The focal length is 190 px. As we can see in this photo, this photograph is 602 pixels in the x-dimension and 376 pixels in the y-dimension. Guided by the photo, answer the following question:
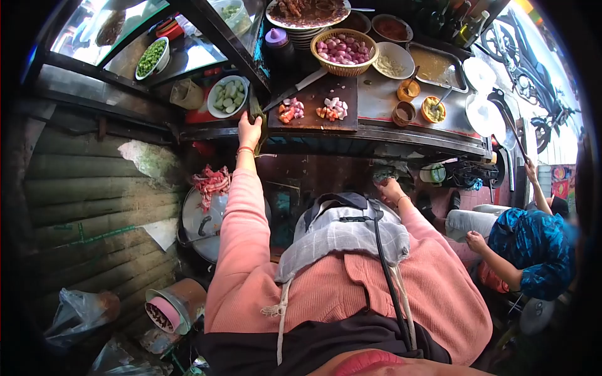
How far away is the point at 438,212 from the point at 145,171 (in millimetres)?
1839

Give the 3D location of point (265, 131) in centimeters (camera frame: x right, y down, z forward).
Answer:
(-9.7, -16.9, 56.6)

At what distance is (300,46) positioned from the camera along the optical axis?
0.492 metres

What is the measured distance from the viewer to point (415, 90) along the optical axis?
465 millimetres

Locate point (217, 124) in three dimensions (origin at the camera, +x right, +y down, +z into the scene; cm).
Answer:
(-30.4, -23.5, 66.1)

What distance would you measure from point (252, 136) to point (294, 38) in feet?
1.102

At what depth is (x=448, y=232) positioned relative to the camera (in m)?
0.851

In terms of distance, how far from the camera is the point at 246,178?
0.425 meters

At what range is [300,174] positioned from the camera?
1.400 metres

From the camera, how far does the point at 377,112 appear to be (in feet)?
1.727

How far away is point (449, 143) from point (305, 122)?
468mm

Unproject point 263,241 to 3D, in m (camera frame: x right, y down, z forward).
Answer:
(-0.067, 0.108, 0.363)

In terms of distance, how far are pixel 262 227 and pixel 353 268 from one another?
0.726 feet

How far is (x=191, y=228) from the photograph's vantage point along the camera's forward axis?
70.7 cm

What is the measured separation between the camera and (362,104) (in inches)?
21.16

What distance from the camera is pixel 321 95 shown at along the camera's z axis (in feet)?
1.700

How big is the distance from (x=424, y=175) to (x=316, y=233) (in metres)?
1.243

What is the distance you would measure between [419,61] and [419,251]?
0.644m
